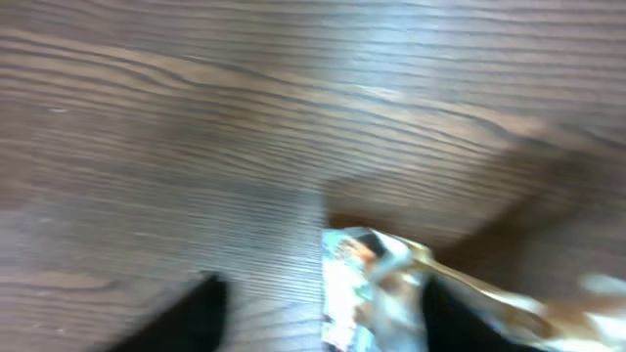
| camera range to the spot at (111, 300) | 240 mm. |
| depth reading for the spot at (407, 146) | 205 mm. |
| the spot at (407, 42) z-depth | 185 mm. |
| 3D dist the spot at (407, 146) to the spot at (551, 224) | 124 mm. |
